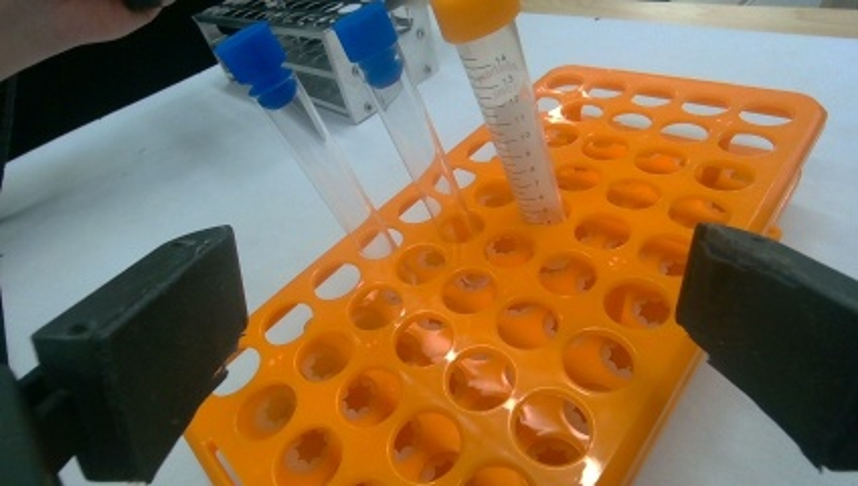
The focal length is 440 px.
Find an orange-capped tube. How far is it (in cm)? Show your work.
Position in the image: (474, 25)
Edges: (438, 22), (510, 22)
Apparent span = 510 - 438 = 72 px
Physical span: about 1.8 cm
Depth = focal length * physical span / apparent span = 440 * 1.8 / 72 = 11.0 cm
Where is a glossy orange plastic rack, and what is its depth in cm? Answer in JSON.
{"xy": [486, 365], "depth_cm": 12.8}
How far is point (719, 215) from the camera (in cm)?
14.5
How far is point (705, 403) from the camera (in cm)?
15.2
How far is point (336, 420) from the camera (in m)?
0.12
